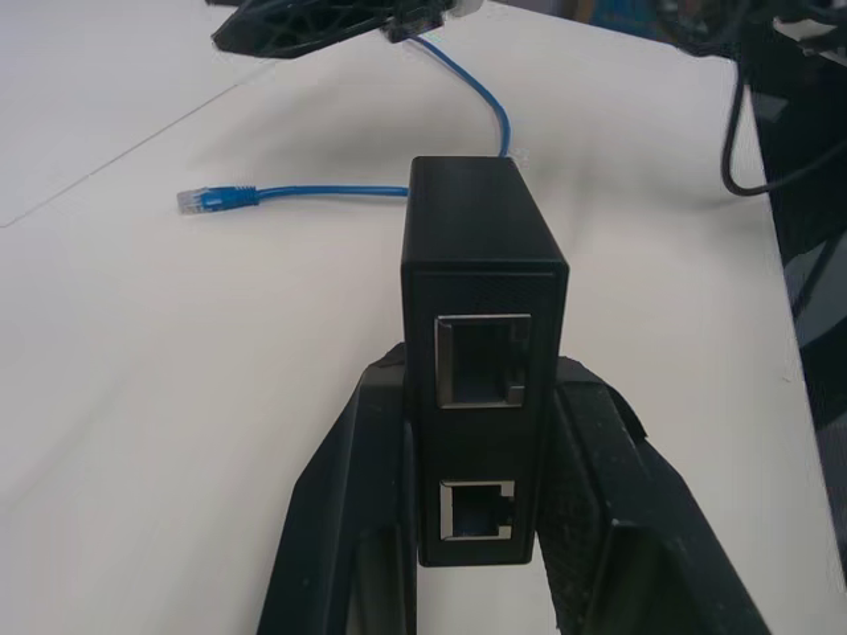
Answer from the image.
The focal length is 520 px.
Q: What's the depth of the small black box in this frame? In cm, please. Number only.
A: 6.5
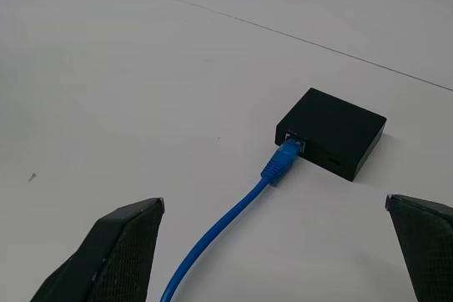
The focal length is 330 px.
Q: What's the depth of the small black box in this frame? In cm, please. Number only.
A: 18.9
